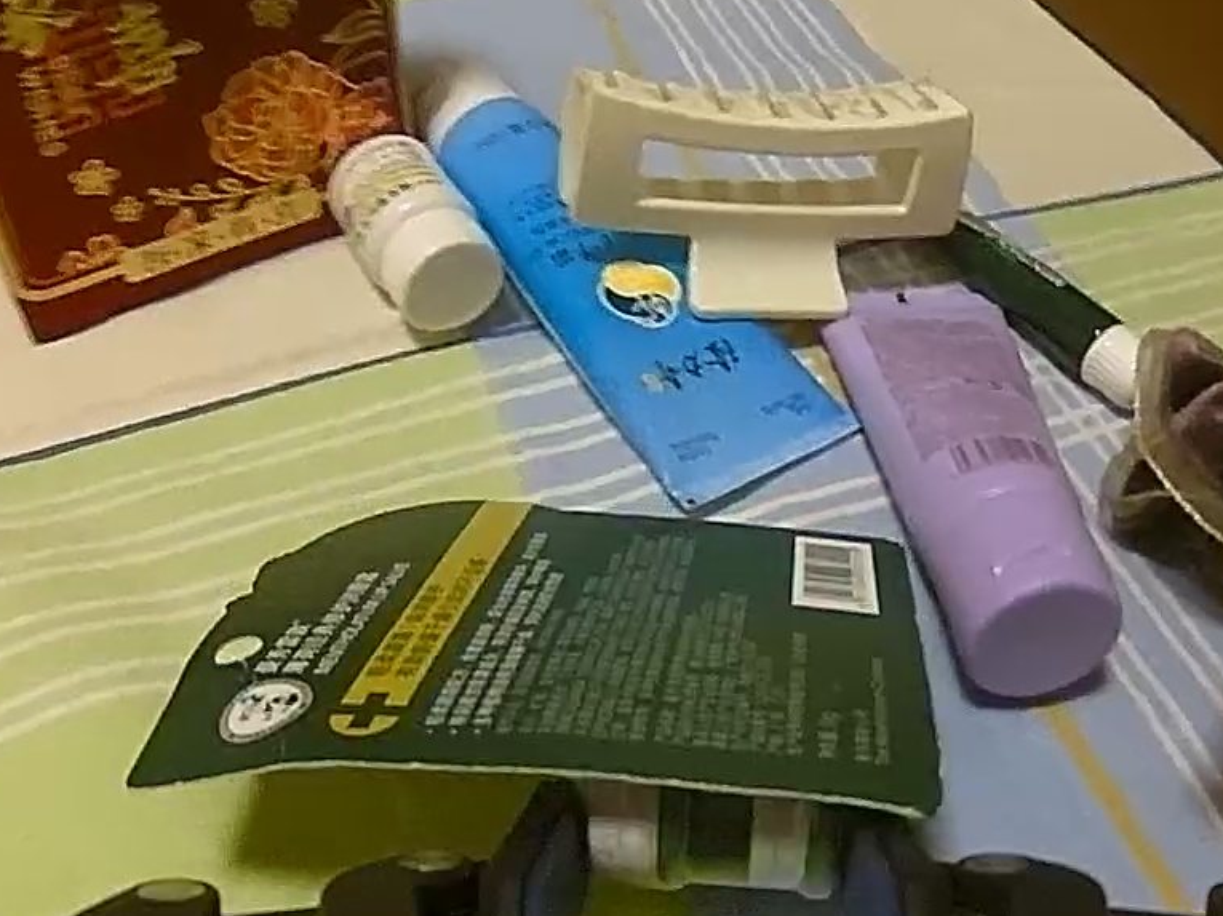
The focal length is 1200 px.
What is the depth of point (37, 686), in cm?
19.9
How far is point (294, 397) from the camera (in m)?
0.25
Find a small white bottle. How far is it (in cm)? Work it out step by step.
Position in the image: (411, 229)
Endpoints: (363, 270), (462, 199)
Apparent size = √((462 − 363)² + (270 − 199)²) = 122 px
Actual size ≈ 2.7 cm
Distance = focal length × actual size / apparent size = 1200 × 2.7 / 122 = 26.6 cm
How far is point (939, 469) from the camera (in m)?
0.21
